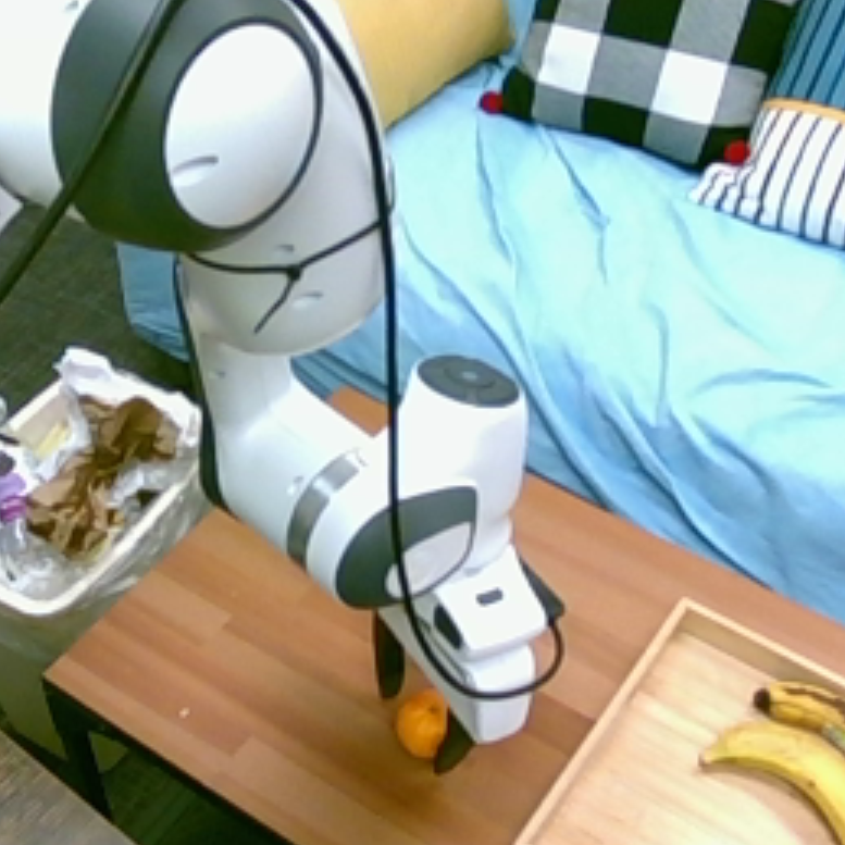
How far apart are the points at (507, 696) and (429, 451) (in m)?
0.205
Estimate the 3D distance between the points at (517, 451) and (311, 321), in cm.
27.6
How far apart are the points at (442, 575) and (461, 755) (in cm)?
26.3
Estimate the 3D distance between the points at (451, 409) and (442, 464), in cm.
3.6
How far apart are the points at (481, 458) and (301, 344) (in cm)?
23.5
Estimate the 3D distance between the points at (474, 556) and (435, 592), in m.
0.037
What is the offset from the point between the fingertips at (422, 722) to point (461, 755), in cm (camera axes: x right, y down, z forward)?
2.8, 1.8, -4.0
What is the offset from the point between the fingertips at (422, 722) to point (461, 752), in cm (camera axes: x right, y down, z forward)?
2.7, 1.5, -4.5
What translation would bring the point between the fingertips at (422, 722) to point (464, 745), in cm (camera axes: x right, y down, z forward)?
2.9, 0.8, -5.3
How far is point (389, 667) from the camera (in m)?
1.072
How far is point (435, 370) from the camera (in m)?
0.848
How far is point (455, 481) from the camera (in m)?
0.819
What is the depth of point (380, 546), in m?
0.791
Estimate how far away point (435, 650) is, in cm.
96.9
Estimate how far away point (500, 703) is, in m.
0.914
